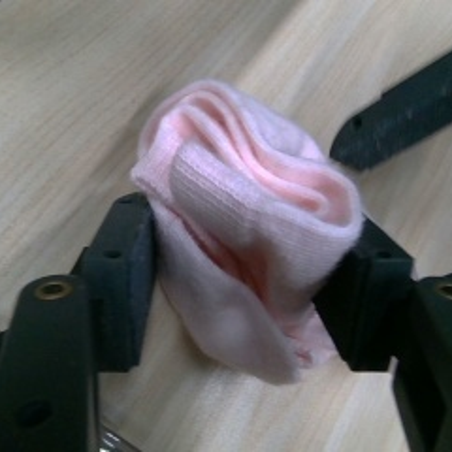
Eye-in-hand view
Need to know how long the pink sock is before moving on.
Answer:
0.056 metres.
How wide do my fingers need to spread to hold the pink sock?
Answer:
0.039 metres.
Range to the pink sock?
Answer:
0.075 metres.
